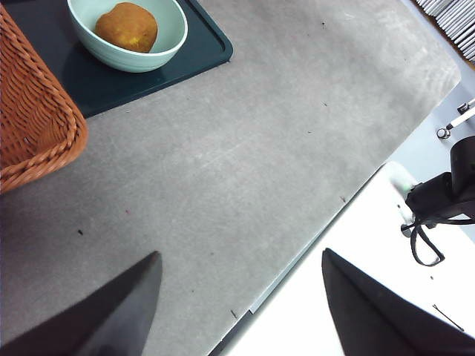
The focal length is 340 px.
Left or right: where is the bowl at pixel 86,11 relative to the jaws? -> For the bowl at pixel 86,11, it's left.
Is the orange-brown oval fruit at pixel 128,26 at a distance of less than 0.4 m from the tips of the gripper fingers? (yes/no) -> yes
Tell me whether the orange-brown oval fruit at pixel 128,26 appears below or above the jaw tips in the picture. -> In the picture, the orange-brown oval fruit at pixel 128,26 is above the jaw tips.
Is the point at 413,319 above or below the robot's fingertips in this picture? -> In the picture, the point at 413,319 is below the robot's fingertips.
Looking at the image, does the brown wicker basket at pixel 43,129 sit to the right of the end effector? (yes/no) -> no
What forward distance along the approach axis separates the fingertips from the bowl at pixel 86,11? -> Around 305 mm forward.
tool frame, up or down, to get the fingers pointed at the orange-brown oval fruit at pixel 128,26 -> It's up in the gripper's frame.
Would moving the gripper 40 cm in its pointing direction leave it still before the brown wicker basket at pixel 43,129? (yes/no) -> no
